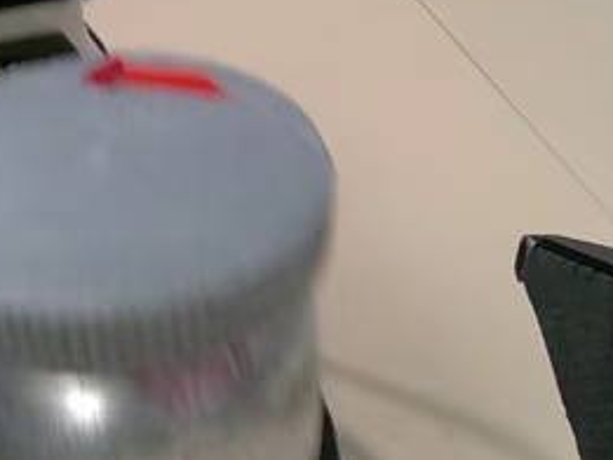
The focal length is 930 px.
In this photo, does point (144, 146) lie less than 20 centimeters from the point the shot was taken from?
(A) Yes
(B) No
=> (A)
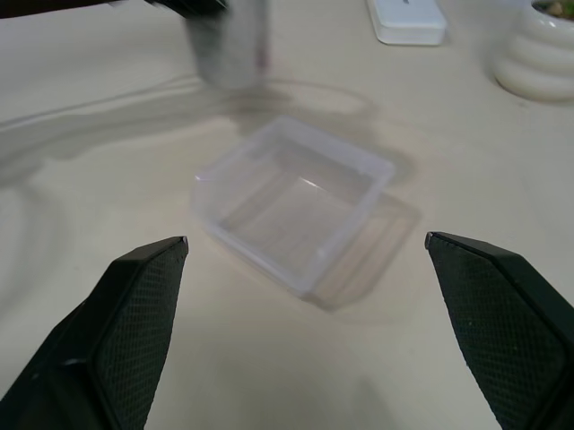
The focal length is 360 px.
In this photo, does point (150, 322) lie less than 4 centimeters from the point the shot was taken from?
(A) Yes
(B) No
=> (B)
